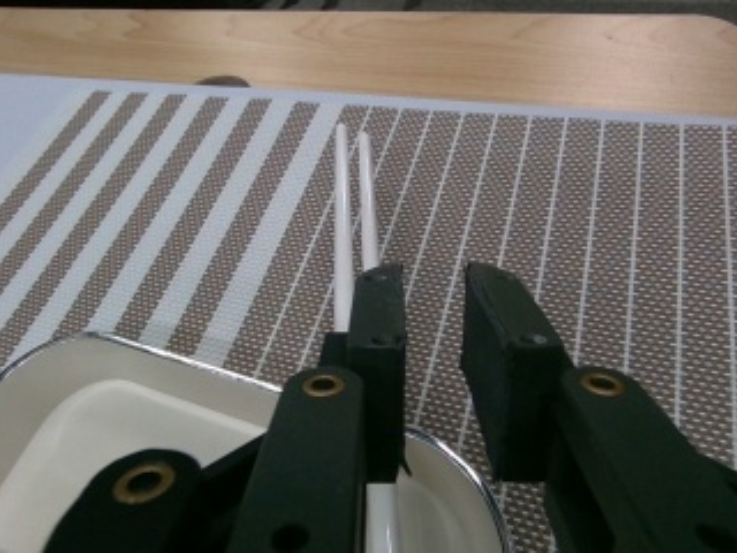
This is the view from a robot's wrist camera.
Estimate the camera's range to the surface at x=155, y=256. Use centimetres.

About 18.6 cm.

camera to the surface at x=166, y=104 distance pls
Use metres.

About 0.235 m.

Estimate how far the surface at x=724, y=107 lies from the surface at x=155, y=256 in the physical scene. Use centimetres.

About 22.9 cm.

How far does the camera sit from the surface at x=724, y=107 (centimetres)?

About 19.3 cm.

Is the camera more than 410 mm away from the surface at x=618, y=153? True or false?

False.

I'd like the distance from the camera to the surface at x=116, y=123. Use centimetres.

About 23.6 cm.

